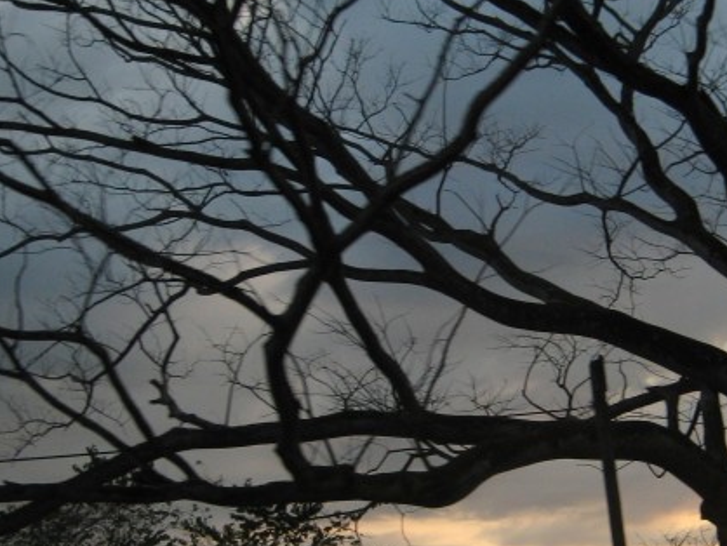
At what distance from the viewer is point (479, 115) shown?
8.90 meters

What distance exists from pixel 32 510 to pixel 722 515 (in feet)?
21.2

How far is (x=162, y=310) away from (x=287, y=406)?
453 centimetres

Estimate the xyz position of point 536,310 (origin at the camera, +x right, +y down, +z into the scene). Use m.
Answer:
(1.73, 0.37, 14.57)

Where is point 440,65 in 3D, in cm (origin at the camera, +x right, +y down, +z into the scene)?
(48, -126, 905)

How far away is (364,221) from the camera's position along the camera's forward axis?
8.92 metres

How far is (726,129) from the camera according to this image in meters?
14.3

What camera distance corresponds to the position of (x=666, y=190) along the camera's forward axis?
15.8 meters

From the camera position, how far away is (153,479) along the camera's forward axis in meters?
12.5

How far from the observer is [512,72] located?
29.2 ft

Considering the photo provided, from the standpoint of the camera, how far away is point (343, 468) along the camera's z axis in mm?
11351

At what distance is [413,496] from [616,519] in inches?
84.9

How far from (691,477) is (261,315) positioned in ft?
20.8

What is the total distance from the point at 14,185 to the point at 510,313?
5186 mm

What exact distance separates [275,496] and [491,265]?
4.15m

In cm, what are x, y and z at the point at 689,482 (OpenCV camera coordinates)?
(322, 206, 1407)

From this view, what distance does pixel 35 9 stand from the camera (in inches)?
521

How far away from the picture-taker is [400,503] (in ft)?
39.7
